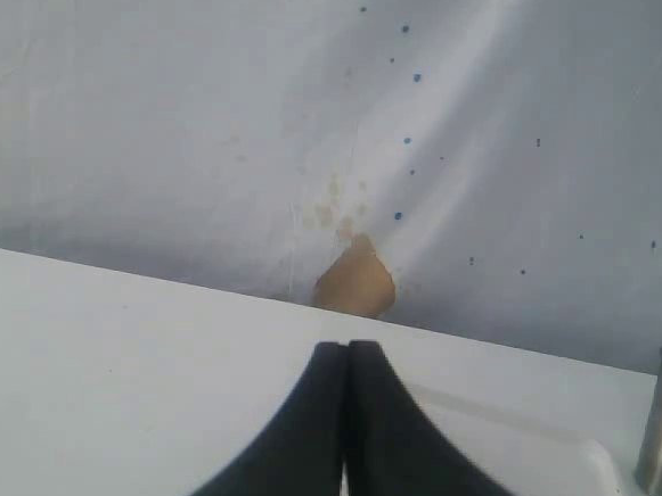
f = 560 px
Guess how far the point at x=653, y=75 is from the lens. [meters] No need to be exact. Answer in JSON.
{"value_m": 0.72}
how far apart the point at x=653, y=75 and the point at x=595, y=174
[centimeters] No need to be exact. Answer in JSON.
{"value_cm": 14}
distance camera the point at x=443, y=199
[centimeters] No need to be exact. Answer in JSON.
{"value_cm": 79}
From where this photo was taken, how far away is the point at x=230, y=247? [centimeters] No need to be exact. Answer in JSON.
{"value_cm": 83}
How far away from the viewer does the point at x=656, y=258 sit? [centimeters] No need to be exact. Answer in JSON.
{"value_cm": 80}
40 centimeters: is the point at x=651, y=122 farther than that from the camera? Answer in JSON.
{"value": true}
